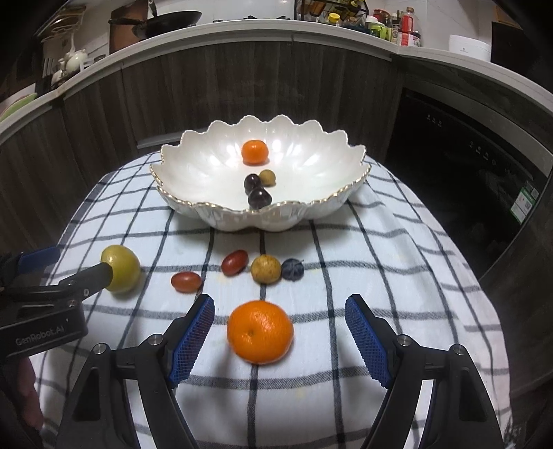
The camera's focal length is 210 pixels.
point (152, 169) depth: 20.7 cm
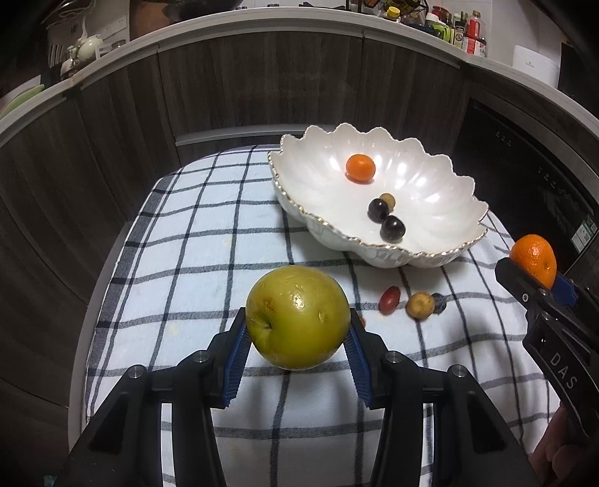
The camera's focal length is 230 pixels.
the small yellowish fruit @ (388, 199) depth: 27.2 cm
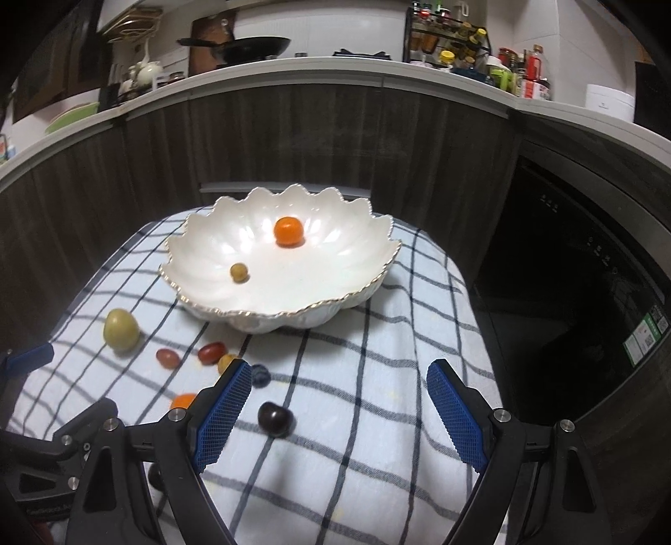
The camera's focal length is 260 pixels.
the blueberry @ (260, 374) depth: 21.1 cm
